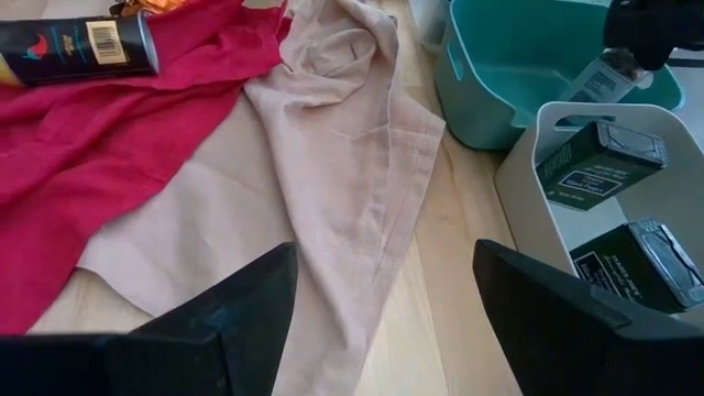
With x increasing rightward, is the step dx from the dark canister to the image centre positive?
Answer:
Yes
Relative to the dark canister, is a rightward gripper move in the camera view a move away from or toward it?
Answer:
Away from
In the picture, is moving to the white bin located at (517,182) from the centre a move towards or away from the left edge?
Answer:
Away from
